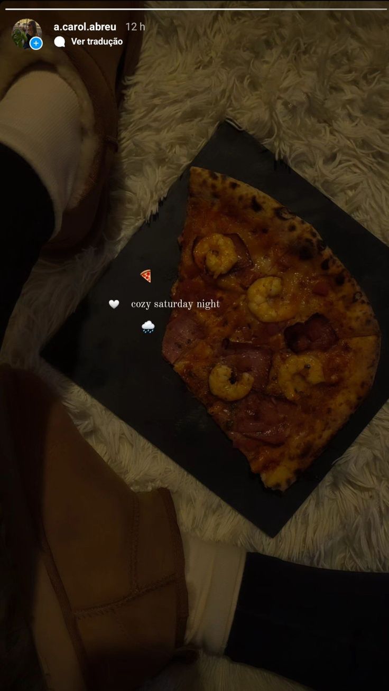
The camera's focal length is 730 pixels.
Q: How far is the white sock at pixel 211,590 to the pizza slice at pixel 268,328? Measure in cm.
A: ~23.1 cm
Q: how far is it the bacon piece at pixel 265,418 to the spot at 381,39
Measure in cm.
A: ~34.9 cm
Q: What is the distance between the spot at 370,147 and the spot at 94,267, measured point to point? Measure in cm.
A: ~26.6 cm
